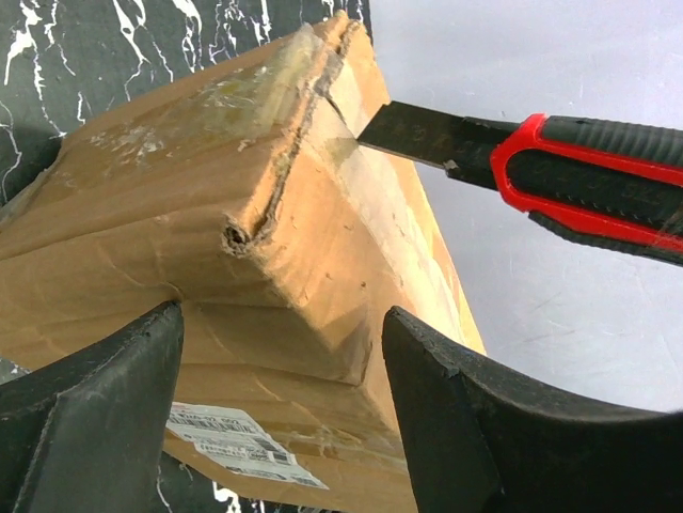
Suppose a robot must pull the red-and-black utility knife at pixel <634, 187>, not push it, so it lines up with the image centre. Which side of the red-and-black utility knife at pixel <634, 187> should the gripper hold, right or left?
Left
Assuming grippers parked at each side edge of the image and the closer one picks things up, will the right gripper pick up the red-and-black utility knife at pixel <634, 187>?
Yes
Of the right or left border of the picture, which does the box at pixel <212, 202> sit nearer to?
Left
